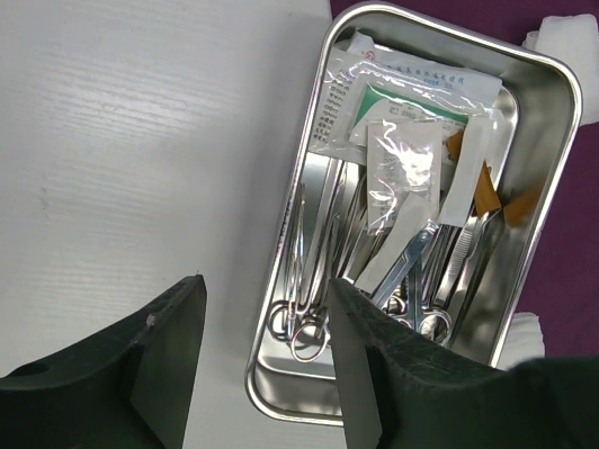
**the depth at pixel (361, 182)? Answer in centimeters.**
28.0

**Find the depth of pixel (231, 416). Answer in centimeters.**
29.9

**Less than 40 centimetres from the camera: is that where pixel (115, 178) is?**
Yes.

